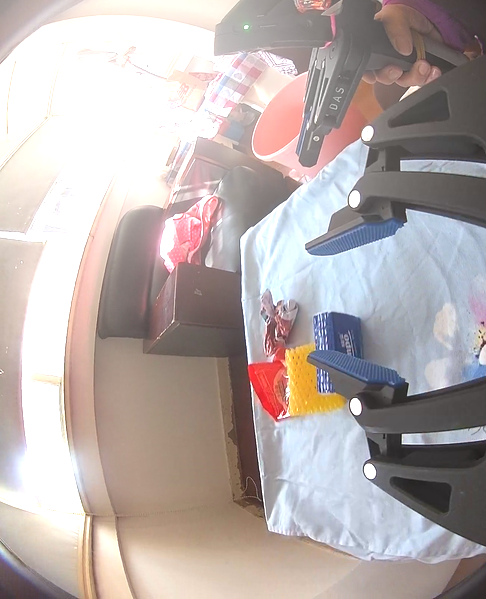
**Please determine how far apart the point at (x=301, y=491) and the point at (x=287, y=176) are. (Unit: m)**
1.314

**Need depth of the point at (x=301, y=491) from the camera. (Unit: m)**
0.230

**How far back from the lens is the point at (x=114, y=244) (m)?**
1.121

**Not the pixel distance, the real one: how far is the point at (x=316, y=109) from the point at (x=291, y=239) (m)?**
0.216

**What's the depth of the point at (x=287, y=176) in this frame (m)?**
1.134

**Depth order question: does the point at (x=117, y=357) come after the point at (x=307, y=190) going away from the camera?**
yep

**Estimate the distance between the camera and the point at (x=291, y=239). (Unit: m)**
0.334

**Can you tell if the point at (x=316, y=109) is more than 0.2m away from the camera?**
nope

